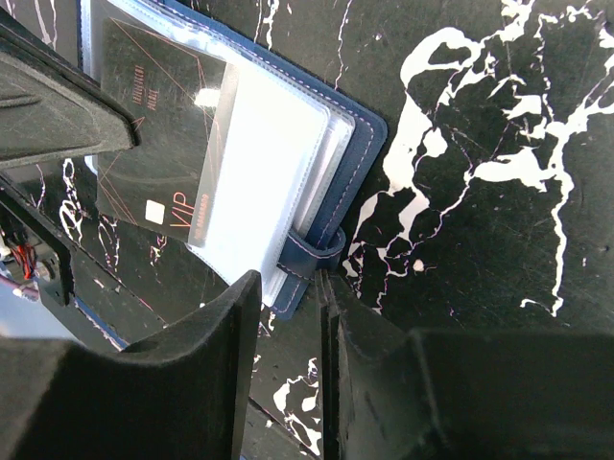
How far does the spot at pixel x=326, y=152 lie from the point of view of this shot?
Looks like 4.9 in.
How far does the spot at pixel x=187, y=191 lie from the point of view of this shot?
Looks like 6.4 in.
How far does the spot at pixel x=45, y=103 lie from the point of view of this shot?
Looks like 5.6 in.
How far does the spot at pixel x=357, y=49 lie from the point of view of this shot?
Looks like 4.6 in.
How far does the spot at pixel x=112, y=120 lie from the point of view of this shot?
Looks like 5.8 in.
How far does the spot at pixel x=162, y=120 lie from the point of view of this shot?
Looks like 5.9 in.
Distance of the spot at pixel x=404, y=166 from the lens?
4.8 in, roughly.
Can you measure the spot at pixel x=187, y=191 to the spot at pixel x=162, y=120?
Somewhere around 1.2 in.
